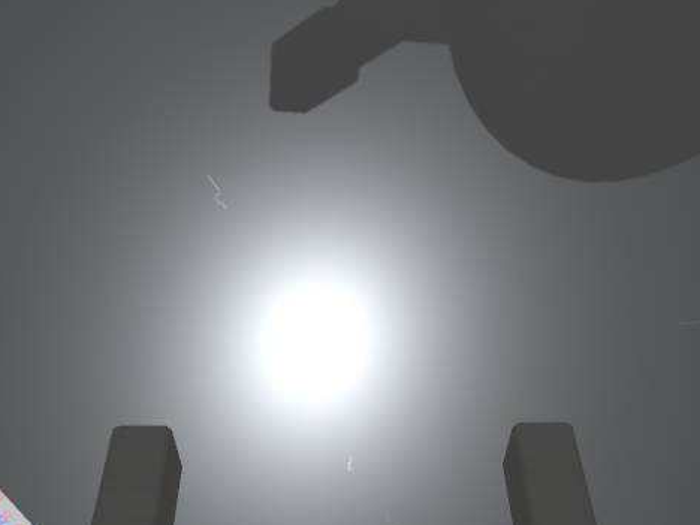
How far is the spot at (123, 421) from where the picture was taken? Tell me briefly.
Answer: 7.8 in from the camera.
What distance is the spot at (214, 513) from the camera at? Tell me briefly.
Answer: The depth is 8.1 in.
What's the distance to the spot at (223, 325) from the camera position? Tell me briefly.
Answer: The camera is 7.2 in from the spot at (223, 325).
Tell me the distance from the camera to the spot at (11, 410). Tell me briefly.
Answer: Looks like 7.8 in.
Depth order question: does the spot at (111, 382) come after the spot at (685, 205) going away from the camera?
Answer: Yes.
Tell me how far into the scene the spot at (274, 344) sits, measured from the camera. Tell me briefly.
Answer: It's 7.3 in away.
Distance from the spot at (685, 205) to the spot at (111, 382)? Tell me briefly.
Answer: Roughly 5.3 in.
